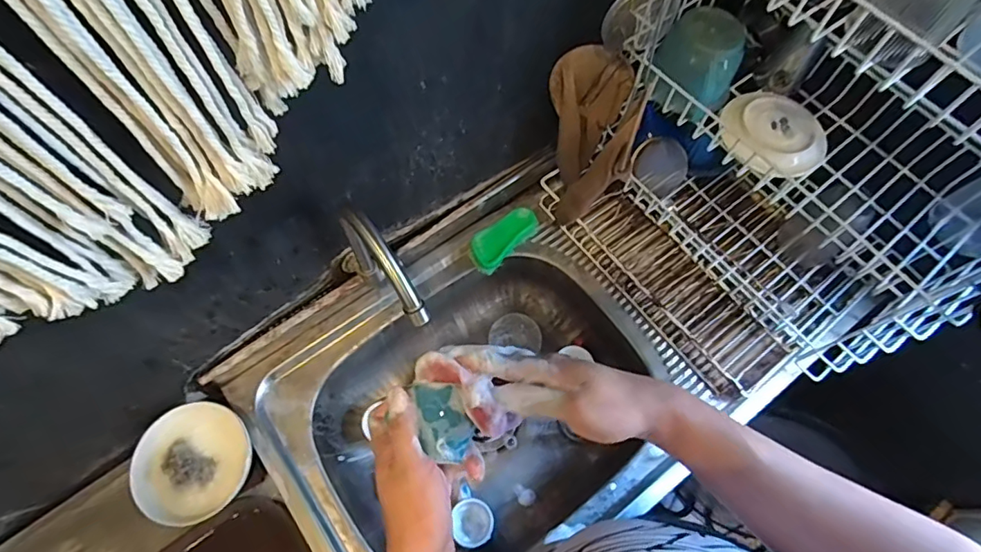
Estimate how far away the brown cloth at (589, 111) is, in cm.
75.6
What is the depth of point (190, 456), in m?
0.687
